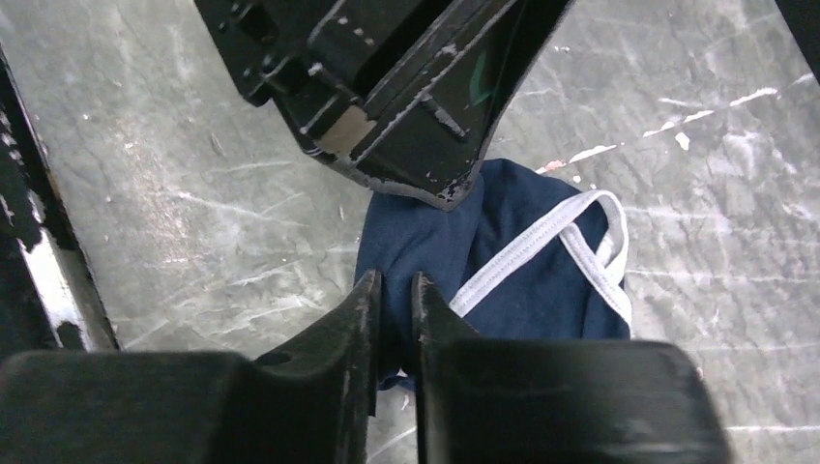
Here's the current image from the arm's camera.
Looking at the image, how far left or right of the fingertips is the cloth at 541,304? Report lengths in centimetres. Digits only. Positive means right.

6

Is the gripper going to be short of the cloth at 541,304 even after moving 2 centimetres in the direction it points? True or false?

False

